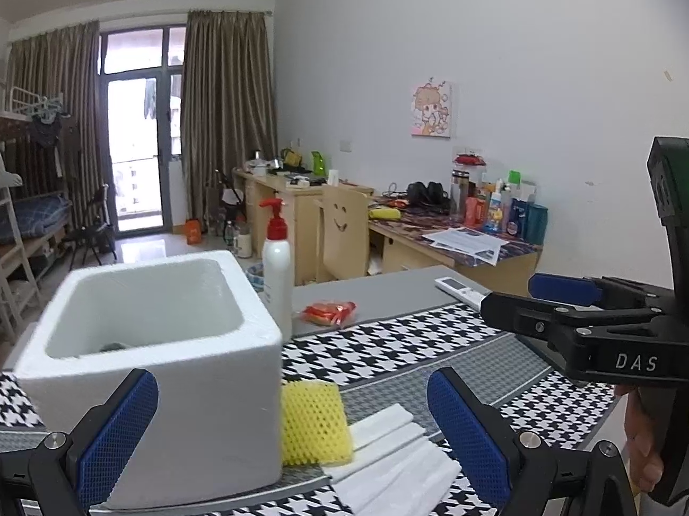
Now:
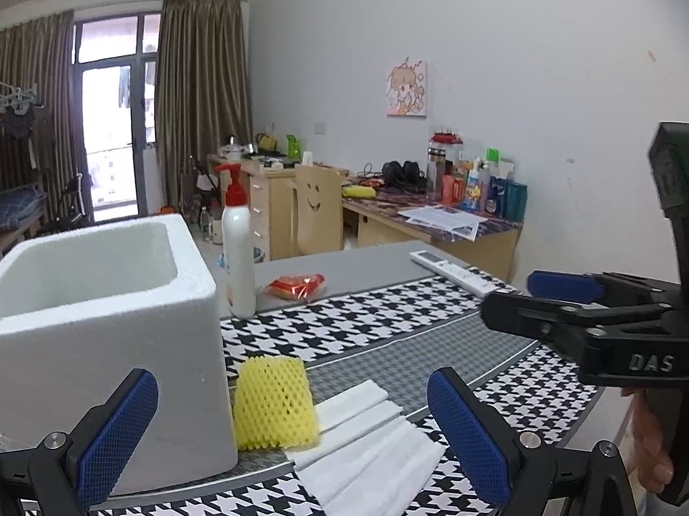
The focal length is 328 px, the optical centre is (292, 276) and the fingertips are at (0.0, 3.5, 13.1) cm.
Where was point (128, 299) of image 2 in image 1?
[198, 344]
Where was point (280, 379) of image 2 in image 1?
[318, 402]
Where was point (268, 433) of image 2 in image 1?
[308, 451]
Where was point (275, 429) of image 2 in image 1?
[314, 447]
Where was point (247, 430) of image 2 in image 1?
[289, 447]
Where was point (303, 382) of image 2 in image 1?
[339, 405]
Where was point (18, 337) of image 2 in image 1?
[97, 377]
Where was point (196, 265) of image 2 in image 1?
[257, 309]
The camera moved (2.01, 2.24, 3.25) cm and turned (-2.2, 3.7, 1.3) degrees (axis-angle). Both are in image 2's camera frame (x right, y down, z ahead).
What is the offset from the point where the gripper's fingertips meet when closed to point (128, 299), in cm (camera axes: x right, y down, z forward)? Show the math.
Same point in image 1: (198, 344)
Lens distortion: too large to triangulate
Depth ≈ 14.9 cm
Right of the camera ≈ -8.2 cm
Down from the camera ≈ 1.1 cm
From the fingertips = (right, down, depth) − fingertips = (-8.2, 1.1, 14.9) − (0.0, 3.5, 13.1) = (-8.2, -2.4, 1.8) cm
Would closing now pinch that exact spot? no
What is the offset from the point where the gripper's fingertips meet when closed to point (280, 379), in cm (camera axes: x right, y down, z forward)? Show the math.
Same point in image 1: (318, 402)
Lens distortion: too large to triangulate
Depth ≈ 30.3 cm
Right of the camera ≈ -1.1 cm
Down from the camera ≈ 9.9 cm
From the fingertips = (right, down, depth) − fingertips = (-1.1, 9.9, 30.3) − (0.0, 3.5, 13.1) = (-1.1, 6.4, 17.2) cm
Would closing now pinch that exact spot? no
